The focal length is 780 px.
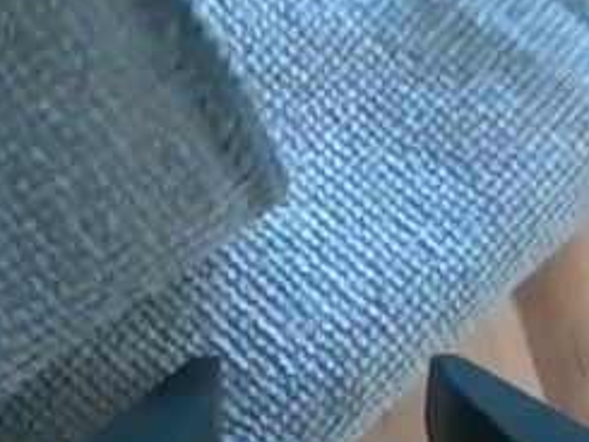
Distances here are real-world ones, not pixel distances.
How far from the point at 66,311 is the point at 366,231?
0.045 meters

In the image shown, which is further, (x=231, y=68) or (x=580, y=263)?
(x=580, y=263)

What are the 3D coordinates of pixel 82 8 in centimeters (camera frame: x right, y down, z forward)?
(-2.8, -2.8, 10.2)

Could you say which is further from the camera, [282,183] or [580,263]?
[580,263]

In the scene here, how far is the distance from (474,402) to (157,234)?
0.045 meters

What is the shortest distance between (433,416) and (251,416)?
0.081 ft

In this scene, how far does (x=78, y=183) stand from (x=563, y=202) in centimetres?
7.7

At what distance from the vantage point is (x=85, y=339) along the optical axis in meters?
0.101

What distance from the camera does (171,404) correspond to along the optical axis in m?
0.086

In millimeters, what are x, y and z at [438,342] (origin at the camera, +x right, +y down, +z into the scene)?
(22, 19, 119)

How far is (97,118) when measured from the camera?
0.101m

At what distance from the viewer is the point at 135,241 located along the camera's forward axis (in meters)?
0.101

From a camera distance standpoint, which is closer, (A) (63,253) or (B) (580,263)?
(A) (63,253)

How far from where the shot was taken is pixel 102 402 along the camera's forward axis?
0.337 feet

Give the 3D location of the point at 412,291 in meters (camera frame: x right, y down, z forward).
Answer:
(0.017, 0.011, 0.115)

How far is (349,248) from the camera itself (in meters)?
0.115

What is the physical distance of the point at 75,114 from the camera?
0.101 meters

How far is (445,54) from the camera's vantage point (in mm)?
126

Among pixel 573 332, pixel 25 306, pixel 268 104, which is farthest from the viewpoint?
pixel 573 332

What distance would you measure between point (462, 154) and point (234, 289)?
0.042 meters

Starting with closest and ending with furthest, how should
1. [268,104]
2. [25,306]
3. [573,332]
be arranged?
[25,306] → [268,104] → [573,332]

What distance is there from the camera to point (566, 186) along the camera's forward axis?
0.128m
